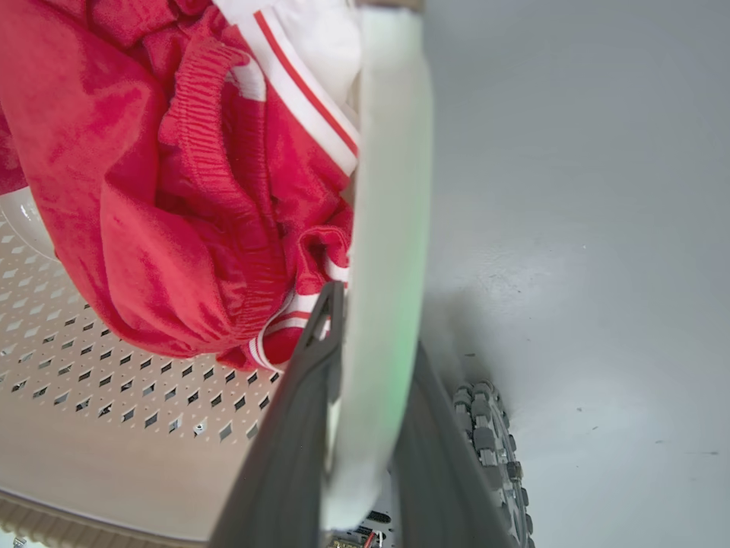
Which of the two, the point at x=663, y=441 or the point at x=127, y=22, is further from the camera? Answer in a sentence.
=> Of the pair the point at x=663, y=441 and the point at x=127, y=22, the one farther out is the point at x=663, y=441.
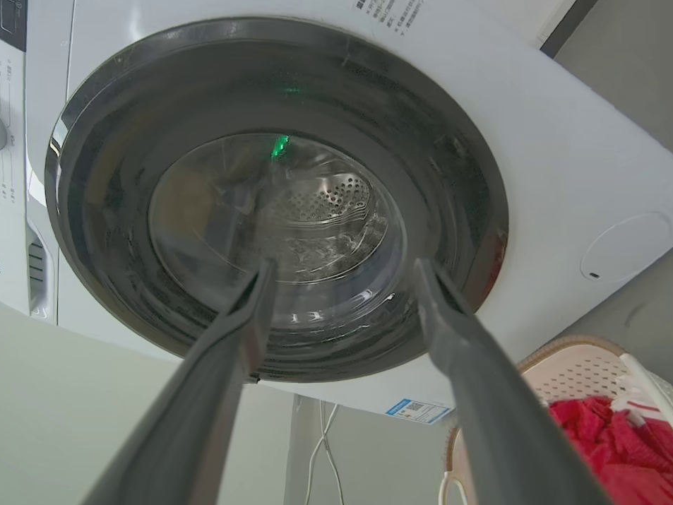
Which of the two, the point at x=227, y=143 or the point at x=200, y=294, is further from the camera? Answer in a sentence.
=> Of the pair the point at x=227, y=143 and the point at x=200, y=294, the one farther out is the point at x=200, y=294.
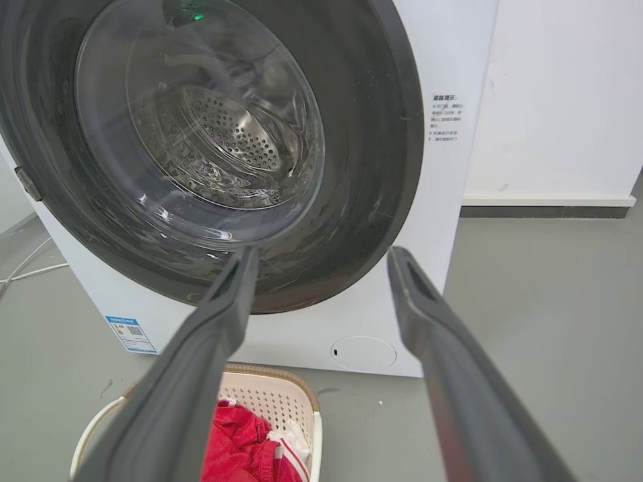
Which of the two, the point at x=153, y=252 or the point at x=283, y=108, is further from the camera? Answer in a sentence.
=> Of the pair the point at x=153, y=252 and the point at x=283, y=108, the one farther out is the point at x=153, y=252.
